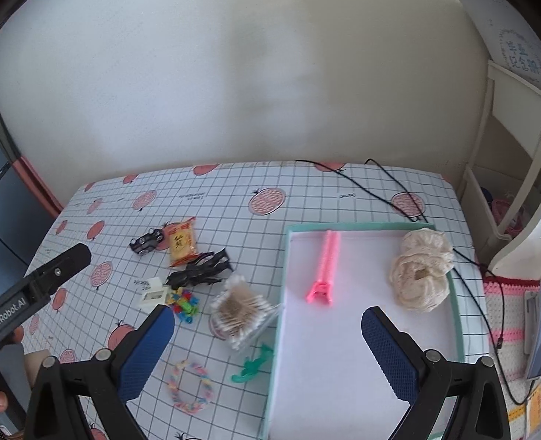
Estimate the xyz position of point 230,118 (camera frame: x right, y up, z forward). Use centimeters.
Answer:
(-9.7, 25.2, 51.2)

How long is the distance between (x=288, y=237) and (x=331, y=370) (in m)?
0.189

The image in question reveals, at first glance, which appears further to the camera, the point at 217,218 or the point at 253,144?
the point at 253,144

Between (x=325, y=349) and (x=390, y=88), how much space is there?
481 millimetres

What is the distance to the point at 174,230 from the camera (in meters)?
0.380

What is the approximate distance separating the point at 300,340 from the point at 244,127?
18.78 inches

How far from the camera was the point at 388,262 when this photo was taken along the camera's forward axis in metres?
0.287

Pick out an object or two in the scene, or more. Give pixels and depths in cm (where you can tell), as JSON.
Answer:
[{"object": "pink hair clip", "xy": [325, 272], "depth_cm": 27.6}, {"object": "braided bracelet", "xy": [190, 388]}, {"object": "black cable", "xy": [380, 196]}, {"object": "cream lace scrunchie", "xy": [422, 272]}, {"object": "teal-rimmed tray", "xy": [288, 275]}, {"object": "toy car", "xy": [147, 240], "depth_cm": 37.3}]

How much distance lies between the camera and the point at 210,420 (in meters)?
0.188

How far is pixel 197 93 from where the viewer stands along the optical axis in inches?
18.47

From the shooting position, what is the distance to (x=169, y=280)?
0.313 m

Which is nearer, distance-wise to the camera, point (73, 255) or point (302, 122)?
point (73, 255)

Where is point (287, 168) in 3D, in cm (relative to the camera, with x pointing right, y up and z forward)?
(3.6, 10.9, 47.2)

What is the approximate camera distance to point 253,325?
0.239 m

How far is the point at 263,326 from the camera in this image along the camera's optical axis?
240 mm

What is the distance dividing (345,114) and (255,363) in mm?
486

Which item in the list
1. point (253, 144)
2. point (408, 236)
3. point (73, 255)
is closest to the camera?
point (73, 255)

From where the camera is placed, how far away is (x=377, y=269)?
0.285m
